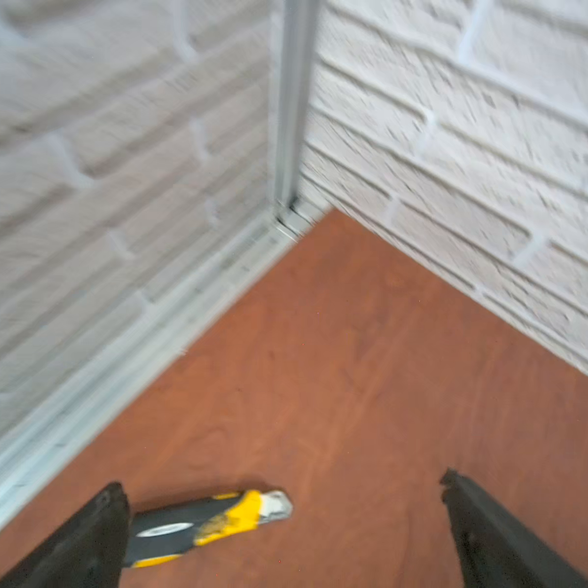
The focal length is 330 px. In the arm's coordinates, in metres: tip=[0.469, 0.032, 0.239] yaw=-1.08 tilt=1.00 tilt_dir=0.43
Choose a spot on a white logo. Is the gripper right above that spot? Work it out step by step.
White logo: at (166, 529)
Spot straight below the gripper: (265, 502)
Gap right in the picture ≈ -0.079 m
Gap up in the picture ≈ -0.018 m
Picture right, in the arm's axes = (cos(yaw), sin(yaw)) = (cos(-1.08), sin(-1.08)) = (0.471, -0.882)
Picture up, in the arm's axes = (-sin(yaw), cos(yaw)) = (0.882, 0.471)
Move = gap right × picture right + gap up × picture up = -0.079 × (0.471, -0.882) + (-0.018) × (0.882, 0.471) = (-0.053, 0.061) m
New position = tip + move = (0.469, 0.032) + (-0.053, 0.061) = (0.416, 0.093) m
Length of the move = √((-0.053)² + 0.061²) = 0.081 m
Lined up (within 0.02 m)? 0.081 ≥ 0.02, so no
